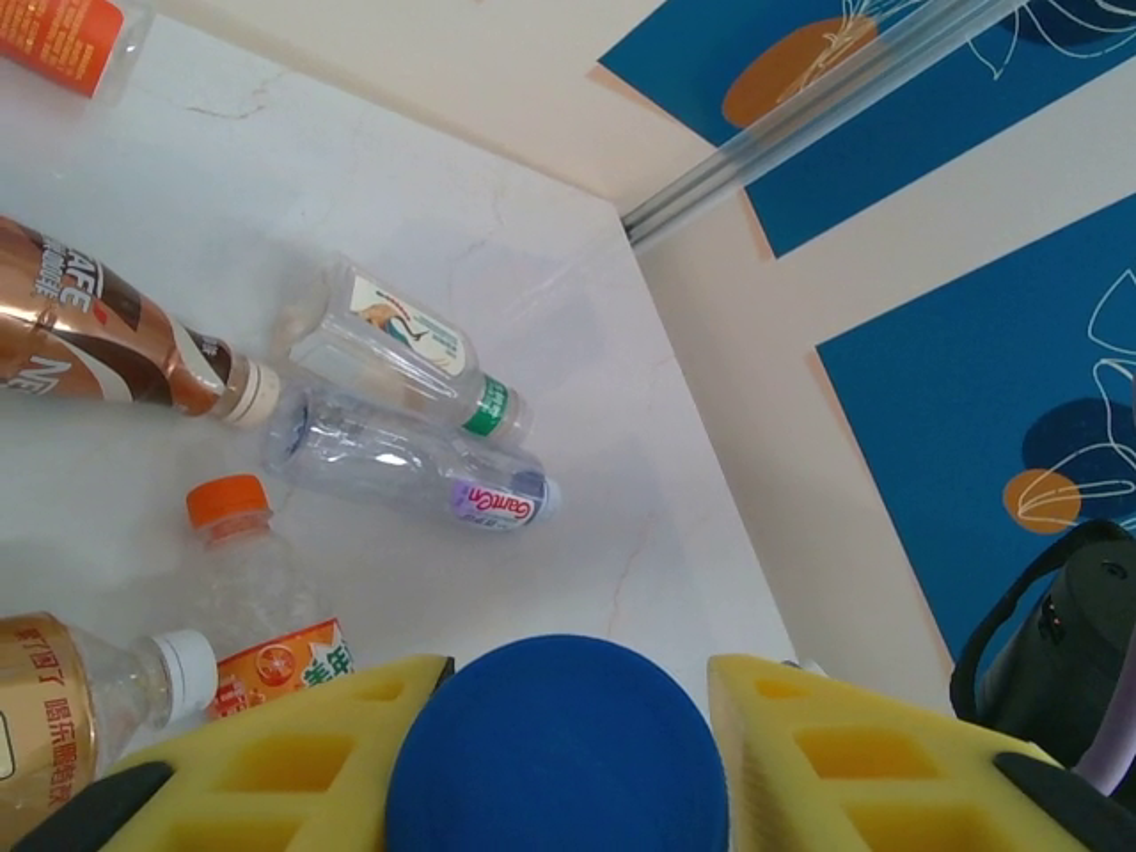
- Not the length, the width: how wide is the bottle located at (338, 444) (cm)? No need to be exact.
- 5 cm
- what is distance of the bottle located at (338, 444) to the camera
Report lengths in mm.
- 338 mm
